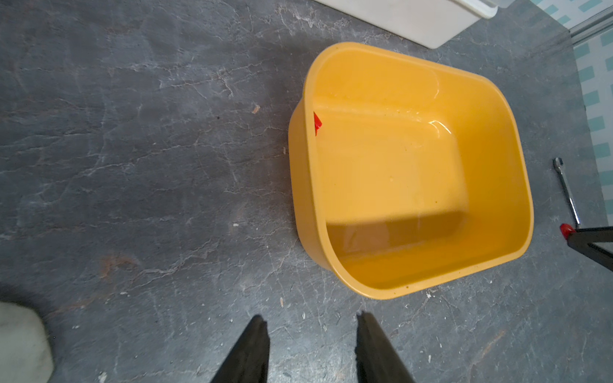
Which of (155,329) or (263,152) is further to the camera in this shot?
(263,152)

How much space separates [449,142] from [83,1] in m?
0.352

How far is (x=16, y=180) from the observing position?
0.453 feet

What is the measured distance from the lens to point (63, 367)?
13.5cm

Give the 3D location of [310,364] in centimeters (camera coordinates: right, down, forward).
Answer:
(0.3, 12.6, 19.2)

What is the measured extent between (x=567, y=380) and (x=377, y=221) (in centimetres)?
38.3

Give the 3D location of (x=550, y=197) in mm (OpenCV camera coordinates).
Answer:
(402, 10, 402)

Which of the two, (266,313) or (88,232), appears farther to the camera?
(266,313)

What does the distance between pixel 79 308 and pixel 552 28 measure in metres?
0.857

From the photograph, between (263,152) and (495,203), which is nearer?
(263,152)

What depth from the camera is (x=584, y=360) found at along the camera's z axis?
1.212 ft

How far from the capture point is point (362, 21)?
27.2 centimetres

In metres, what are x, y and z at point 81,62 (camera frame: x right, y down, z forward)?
(-0.145, -0.077, 0.158)

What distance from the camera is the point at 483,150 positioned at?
0.885ft

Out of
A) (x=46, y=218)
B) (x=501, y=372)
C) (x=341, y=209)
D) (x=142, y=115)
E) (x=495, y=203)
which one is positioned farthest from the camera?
(x=501, y=372)

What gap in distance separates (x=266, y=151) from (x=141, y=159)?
8.7cm

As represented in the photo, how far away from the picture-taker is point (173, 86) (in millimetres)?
180

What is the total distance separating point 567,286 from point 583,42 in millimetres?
576

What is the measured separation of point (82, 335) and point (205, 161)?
118 mm

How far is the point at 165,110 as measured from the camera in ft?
0.576

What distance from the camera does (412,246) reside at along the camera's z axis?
249mm

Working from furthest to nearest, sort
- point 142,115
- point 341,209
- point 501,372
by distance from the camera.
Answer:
1. point 501,372
2. point 341,209
3. point 142,115

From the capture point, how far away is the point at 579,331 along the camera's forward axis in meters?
0.376
